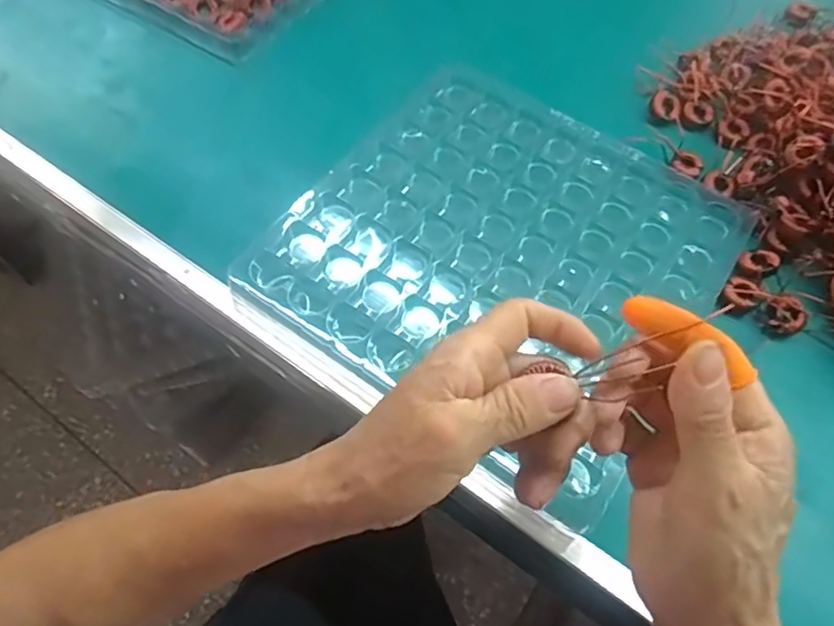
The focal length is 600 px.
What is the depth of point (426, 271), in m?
0.427
